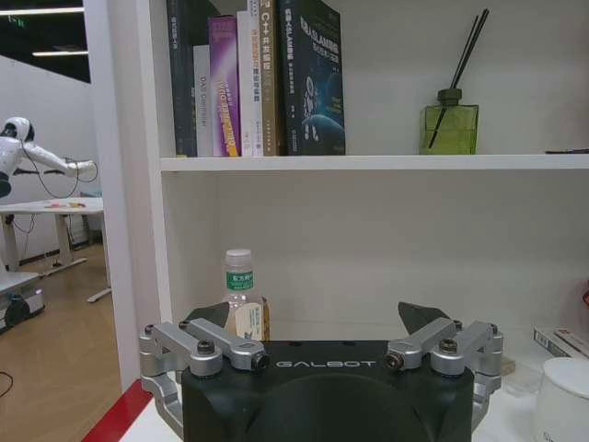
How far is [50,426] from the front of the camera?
1.54m

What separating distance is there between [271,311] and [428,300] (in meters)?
0.33

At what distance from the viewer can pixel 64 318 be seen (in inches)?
103.62

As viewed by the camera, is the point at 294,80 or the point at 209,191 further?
the point at 209,191

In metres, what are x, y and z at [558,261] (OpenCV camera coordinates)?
(0.506, 0.070, 0.697)

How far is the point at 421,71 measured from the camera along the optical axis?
664 mm

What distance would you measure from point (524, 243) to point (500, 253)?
0.05 m

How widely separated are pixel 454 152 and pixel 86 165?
286.1 centimetres

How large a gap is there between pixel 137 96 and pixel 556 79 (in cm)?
79.8

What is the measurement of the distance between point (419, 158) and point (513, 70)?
1.167 feet

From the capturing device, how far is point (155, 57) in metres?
0.49

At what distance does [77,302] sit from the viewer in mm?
2929

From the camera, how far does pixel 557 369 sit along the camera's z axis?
421 mm

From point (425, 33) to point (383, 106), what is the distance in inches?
5.70

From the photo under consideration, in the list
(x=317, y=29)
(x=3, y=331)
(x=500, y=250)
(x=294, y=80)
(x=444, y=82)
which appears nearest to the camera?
(x=294, y=80)

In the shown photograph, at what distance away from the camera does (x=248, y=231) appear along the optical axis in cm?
75.8

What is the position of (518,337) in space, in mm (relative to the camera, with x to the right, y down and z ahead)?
(428, 216, 695)

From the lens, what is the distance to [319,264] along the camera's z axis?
2.470ft

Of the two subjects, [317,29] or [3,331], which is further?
[3,331]

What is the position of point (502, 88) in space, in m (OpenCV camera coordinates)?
(0.374, -0.250, 0.655)

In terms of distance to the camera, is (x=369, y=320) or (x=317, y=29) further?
(x=369, y=320)

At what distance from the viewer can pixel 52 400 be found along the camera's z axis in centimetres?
171.5

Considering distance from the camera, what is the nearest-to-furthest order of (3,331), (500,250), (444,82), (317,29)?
(317,29) → (444,82) → (500,250) → (3,331)
